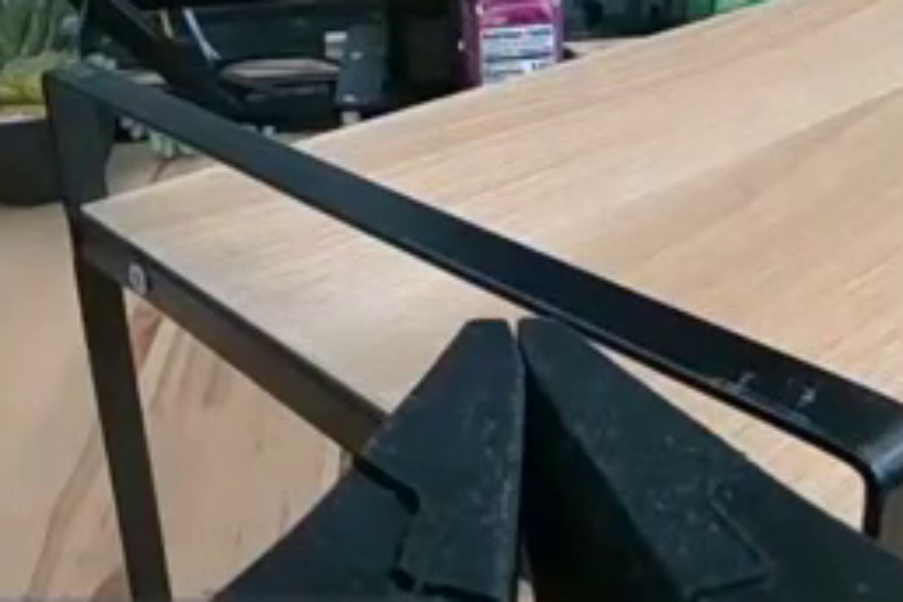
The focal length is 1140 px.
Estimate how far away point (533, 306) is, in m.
0.14
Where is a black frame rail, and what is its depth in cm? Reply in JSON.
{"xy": [827, 411], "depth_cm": 11.5}
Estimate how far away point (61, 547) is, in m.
0.38
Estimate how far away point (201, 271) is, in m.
0.22
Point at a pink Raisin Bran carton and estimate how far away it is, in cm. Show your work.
Position in the image: (509, 5)
Edges: (462, 33), (563, 23)
Size in pixels = √((563 − 462)² + (33 − 23)²) = 101 px
Physical size ≈ 5.0 cm
Depth = focal length × physical size ÷ size in pixels = 1140 × 5.0 ÷ 101 = 56.4 cm
